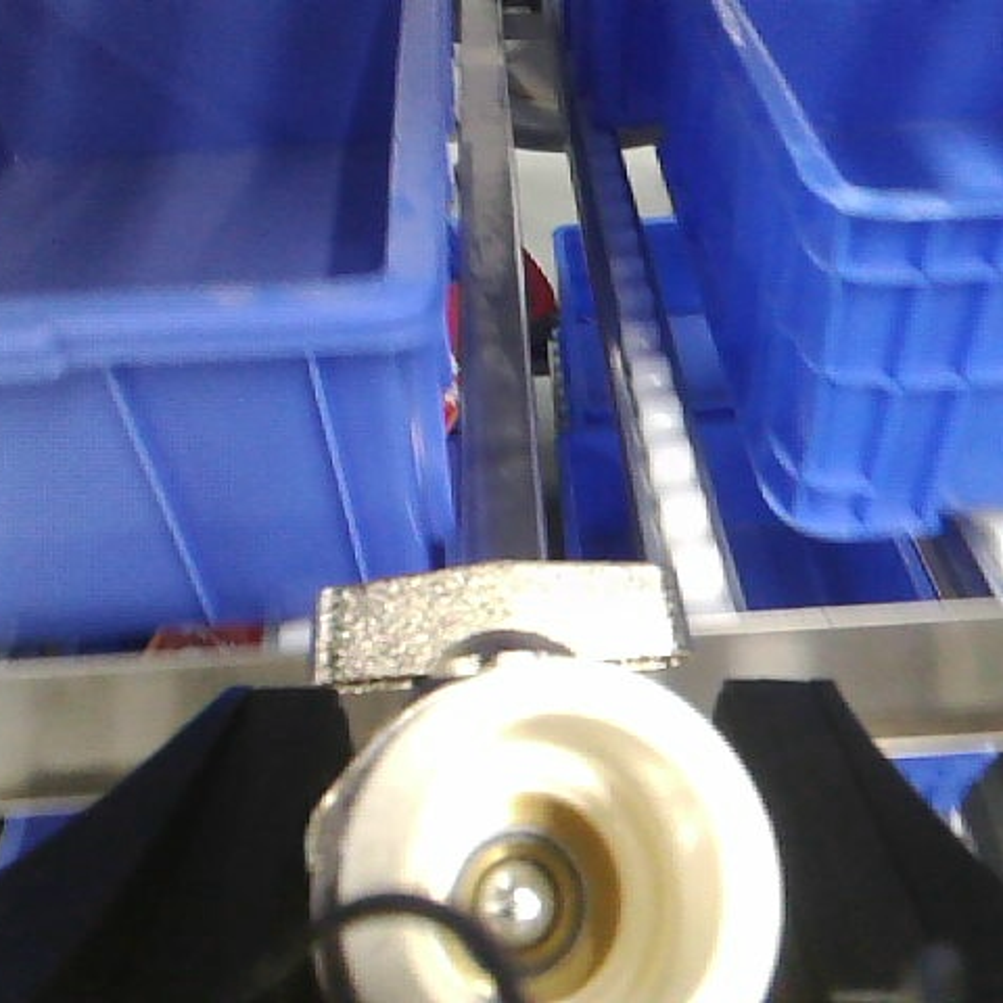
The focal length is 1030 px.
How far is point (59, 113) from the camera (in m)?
0.731
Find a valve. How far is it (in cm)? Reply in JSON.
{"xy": [558, 818], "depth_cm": 10.0}
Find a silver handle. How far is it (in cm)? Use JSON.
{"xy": [498, 623], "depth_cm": 12.6}
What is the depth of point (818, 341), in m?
0.410
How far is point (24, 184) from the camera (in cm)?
71.6
